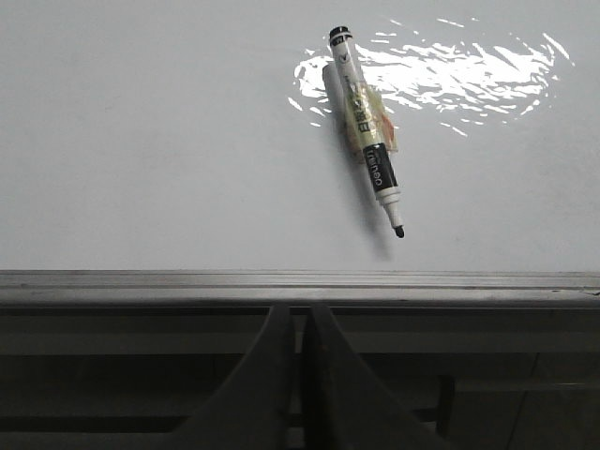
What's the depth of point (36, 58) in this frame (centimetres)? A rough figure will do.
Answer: 30 cm
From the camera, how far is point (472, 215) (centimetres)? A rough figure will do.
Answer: 30 cm
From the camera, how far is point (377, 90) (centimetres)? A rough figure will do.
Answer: 30 cm
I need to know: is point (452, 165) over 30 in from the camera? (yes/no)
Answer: no
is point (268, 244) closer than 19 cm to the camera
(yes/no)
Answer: no
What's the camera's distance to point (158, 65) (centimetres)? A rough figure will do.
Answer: 31 cm
